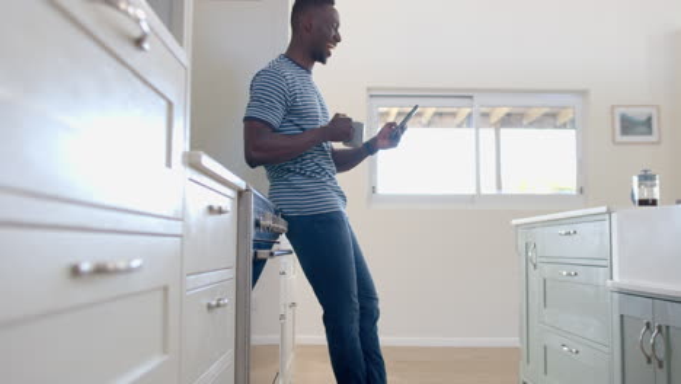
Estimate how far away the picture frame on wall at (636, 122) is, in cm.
458.2
